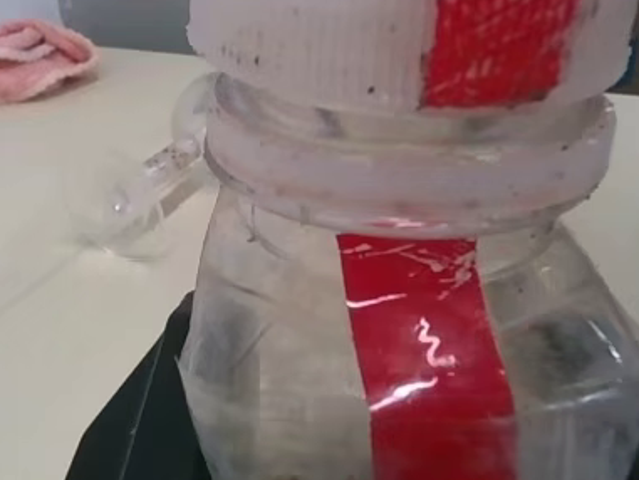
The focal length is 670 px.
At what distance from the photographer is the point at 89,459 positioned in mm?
61

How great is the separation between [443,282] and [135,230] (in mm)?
351

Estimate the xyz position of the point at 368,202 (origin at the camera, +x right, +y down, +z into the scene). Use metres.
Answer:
(0.004, -0.003, 0.059)

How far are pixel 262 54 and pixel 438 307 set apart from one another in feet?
0.091

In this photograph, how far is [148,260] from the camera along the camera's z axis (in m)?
0.364

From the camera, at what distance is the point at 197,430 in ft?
0.205

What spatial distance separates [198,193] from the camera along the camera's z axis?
1.374 feet

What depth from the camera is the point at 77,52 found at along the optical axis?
64.8 centimetres

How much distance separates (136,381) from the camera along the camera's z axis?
0.069m

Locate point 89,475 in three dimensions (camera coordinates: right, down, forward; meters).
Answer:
(-0.021, 0.022, 0.060)

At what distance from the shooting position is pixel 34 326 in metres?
0.317

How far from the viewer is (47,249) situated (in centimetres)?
37.8

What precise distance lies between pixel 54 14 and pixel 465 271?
94.5cm

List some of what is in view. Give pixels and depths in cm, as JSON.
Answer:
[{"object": "bottle", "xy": [423, 383], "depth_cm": 5.7}]
